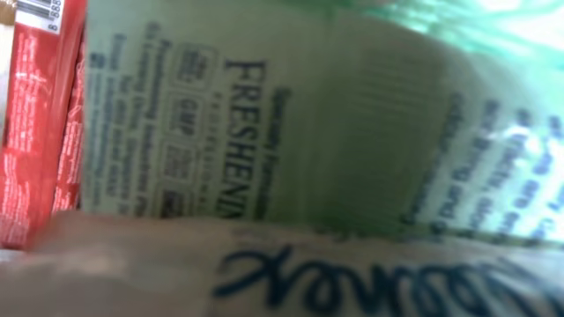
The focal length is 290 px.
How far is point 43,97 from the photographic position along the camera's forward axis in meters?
0.100

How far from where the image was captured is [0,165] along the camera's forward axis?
0.104 metres

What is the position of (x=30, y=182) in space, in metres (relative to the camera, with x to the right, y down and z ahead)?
(-0.094, 0.009, 0.105)

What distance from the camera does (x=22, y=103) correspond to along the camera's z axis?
0.099m

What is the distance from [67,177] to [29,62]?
1.63 inches

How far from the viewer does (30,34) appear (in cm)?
9.5

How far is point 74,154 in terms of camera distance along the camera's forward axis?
0.343ft

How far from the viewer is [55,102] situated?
10.0cm

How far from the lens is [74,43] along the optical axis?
98mm

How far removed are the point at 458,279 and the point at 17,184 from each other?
0.147 meters

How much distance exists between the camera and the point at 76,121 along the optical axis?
102 mm

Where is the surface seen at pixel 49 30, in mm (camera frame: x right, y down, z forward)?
(-79, -44, 96)

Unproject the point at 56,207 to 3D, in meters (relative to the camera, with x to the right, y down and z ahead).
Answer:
(-0.086, 0.018, 0.107)

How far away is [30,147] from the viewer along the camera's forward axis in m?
0.102
